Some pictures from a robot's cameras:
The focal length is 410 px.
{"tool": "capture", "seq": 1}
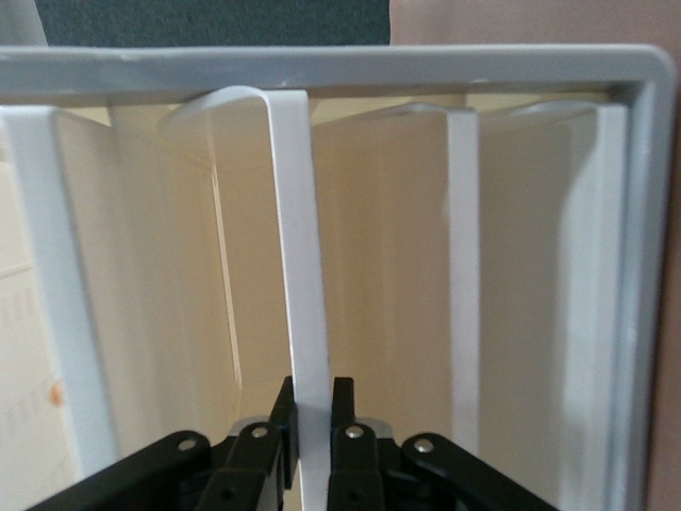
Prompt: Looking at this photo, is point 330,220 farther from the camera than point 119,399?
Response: Yes.

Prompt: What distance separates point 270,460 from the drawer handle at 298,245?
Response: Approximately 5.9 cm.

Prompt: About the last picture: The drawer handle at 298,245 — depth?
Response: It's about 12.5 cm away.

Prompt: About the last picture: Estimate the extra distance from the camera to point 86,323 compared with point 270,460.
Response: Depth difference is 2.1 cm.

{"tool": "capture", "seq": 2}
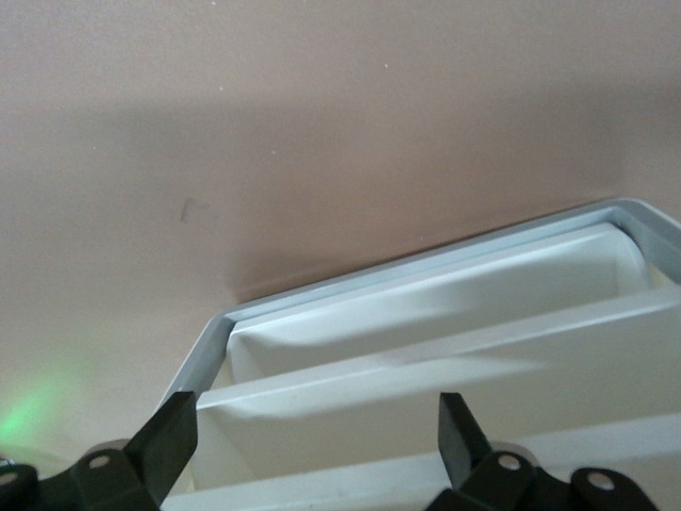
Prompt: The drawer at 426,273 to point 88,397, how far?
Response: Close to 34.0 cm.

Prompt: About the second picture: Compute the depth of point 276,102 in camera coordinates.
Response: 23.5 cm.

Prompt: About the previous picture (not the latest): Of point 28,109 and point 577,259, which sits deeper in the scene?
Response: point 577,259

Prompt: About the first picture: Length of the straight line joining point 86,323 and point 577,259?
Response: Approximately 19.8 cm.

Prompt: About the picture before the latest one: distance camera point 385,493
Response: Depth: 10.0 cm.

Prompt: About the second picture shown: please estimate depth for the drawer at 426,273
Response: 25.8 cm or so.

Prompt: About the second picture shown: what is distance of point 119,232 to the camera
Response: Point 119,232 sits about 28.9 cm away.

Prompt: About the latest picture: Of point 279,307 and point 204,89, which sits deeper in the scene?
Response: Probably point 279,307.

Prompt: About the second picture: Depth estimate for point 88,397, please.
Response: 38.5 cm from the camera.

